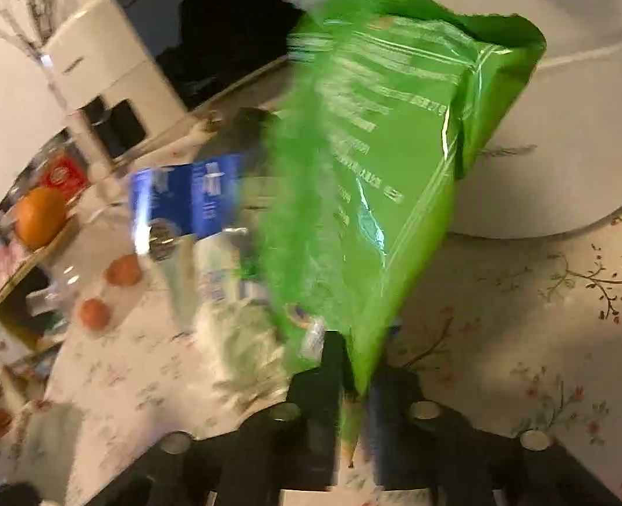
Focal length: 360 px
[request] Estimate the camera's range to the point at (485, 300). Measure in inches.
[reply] 7.0
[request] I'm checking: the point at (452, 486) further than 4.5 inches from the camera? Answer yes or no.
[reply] No.
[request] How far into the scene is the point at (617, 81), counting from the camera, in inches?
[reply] 4.1
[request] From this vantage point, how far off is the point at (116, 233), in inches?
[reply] 16.7
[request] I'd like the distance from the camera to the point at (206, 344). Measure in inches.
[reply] 7.5
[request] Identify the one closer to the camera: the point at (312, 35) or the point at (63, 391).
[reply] point at (312, 35)
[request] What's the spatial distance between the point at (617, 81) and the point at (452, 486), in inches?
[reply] 7.0
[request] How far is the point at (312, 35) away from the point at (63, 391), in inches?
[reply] 18.2
